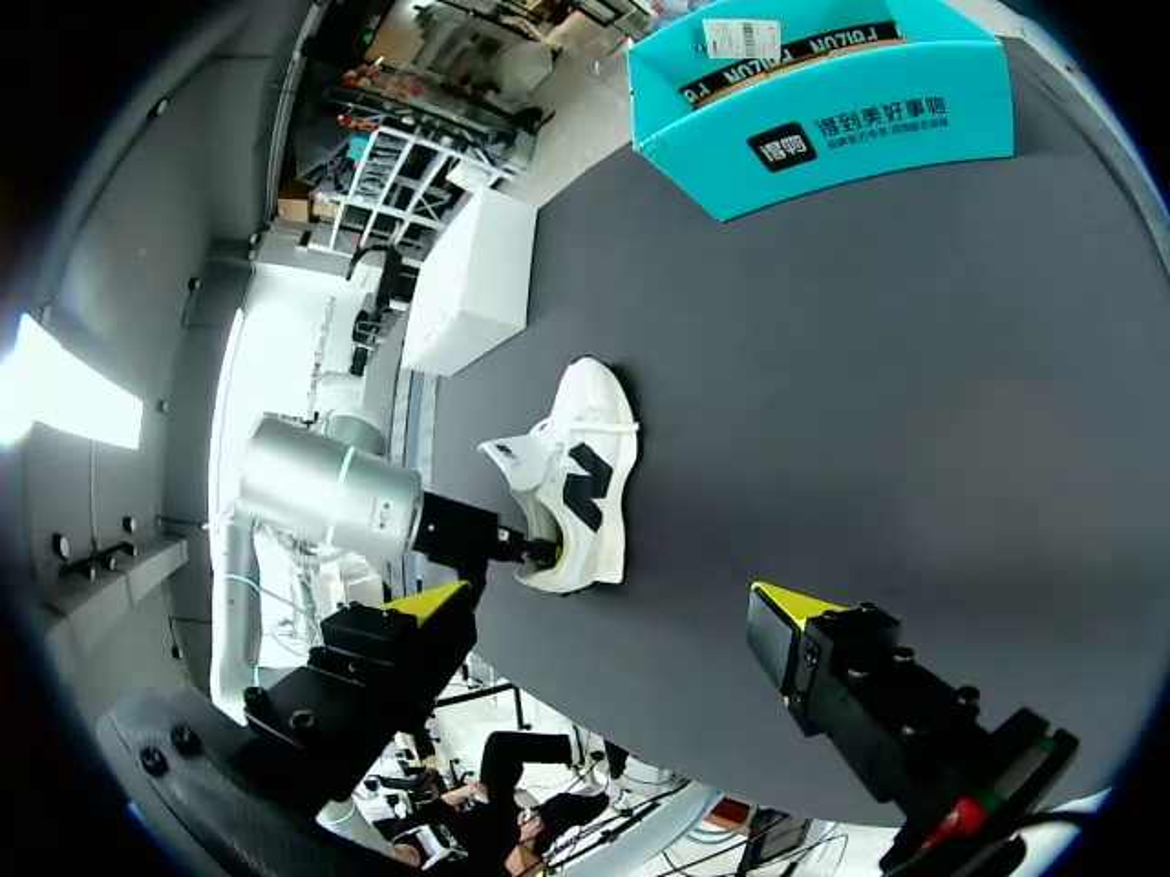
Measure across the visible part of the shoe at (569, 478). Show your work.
Actual span ≈ 14.6 cm
Edges: (515, 495), (635, 459)
Apparent span = √((635 - 515)² + (495 - 459)²) = 125 px
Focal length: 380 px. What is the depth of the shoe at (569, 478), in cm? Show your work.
Distance = focal length · actual span / apparent span = 380 · 14.6 / 125 = 44.4 cm
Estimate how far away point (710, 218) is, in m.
0.407
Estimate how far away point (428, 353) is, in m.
0.749
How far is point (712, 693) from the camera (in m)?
0.353
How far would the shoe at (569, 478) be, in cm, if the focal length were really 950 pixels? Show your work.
Distance = focal length · actual span / apparent span = 950 · 14.6 / 125 = 111.0 cm
